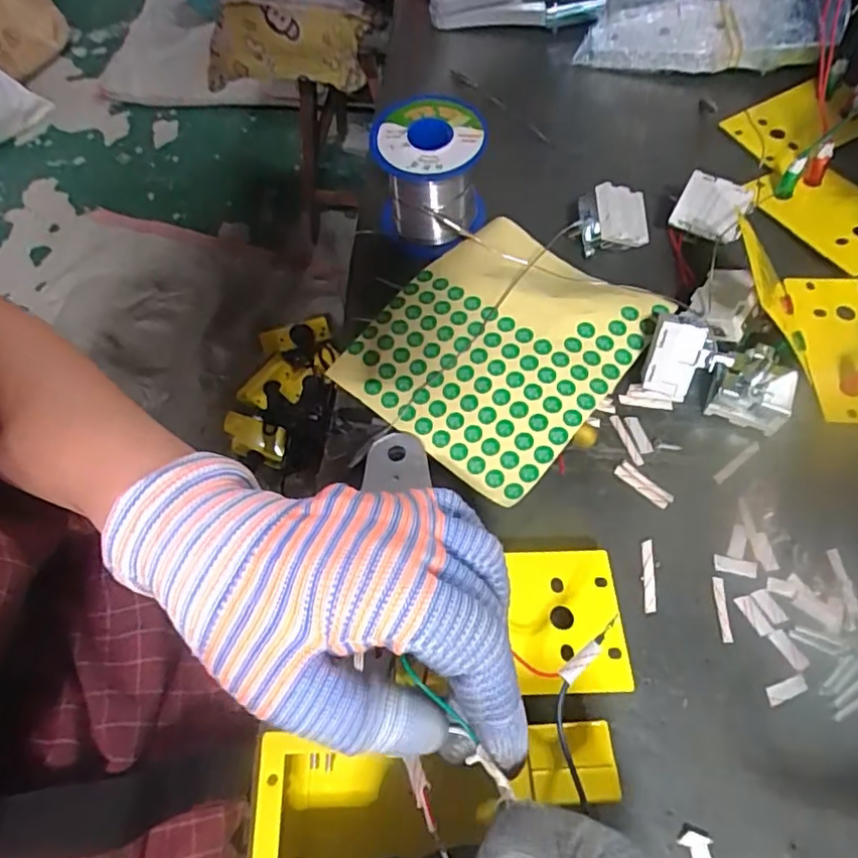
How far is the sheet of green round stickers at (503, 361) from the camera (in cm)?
32.7
